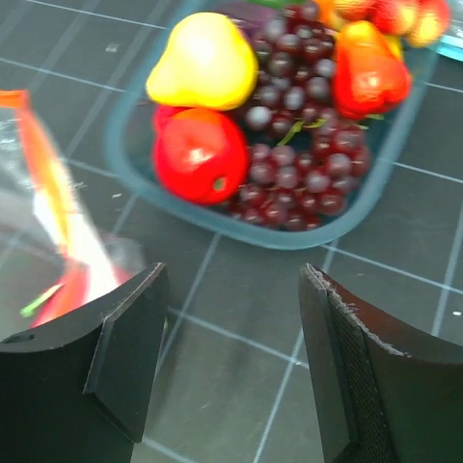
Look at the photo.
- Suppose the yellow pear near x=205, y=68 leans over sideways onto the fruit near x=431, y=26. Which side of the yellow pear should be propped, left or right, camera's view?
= right
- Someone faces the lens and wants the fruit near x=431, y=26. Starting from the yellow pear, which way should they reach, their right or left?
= left
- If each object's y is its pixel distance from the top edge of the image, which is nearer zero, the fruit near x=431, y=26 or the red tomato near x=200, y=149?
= the fruit
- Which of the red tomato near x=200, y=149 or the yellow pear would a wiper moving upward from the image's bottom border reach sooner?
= the red tomato
